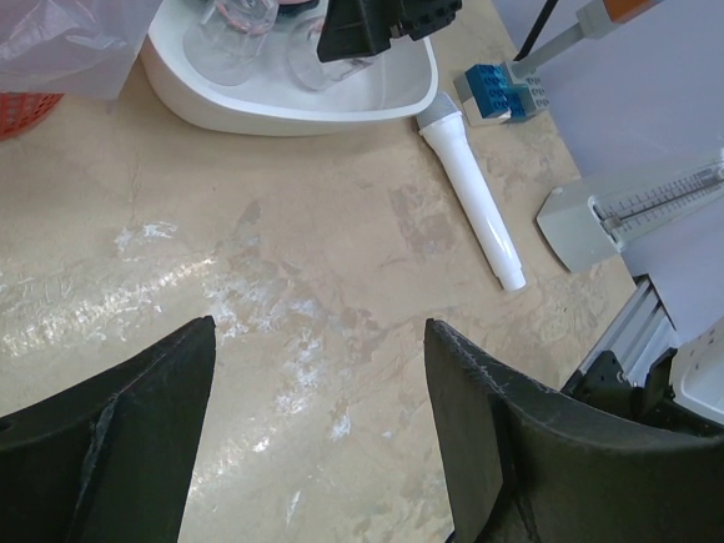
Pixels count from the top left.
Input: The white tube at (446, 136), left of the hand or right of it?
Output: right
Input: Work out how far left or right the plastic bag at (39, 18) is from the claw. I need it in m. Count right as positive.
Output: -0.091
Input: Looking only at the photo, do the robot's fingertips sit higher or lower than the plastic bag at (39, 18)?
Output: lower
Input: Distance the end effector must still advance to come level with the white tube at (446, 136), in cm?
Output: 35.5
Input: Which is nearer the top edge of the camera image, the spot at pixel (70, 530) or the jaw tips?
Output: the jaw tips
